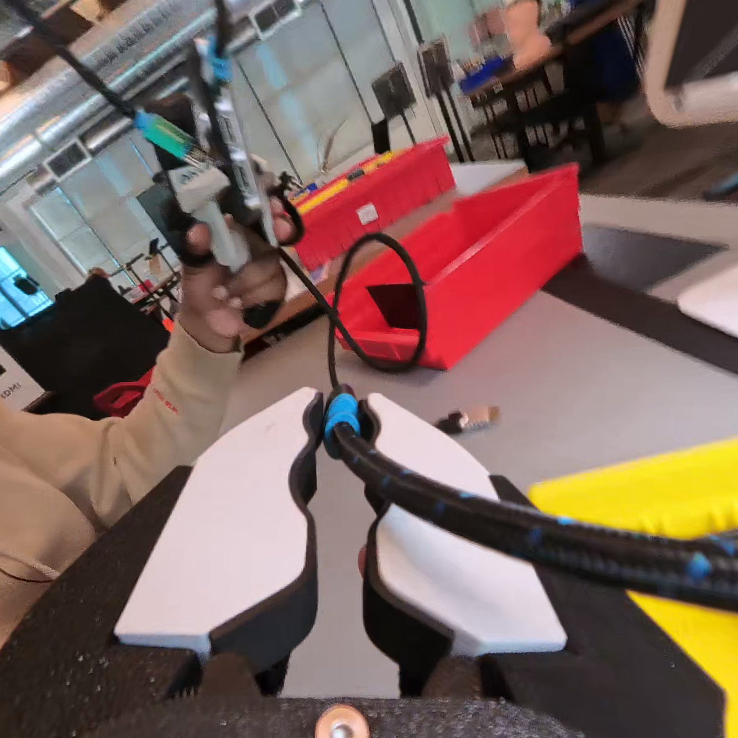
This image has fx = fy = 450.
Operator: does the switch at (239, 163) exceed 16 inches in distance from the camera
True or false?
Robot: false
Operator: How far away from the viewer does the table at (590, 387) sit?
Robot: approximately 15.2 inches
Operator: From the camera, how far is the small connector at (469, 419)?
Robot: approximately 16.4 inches
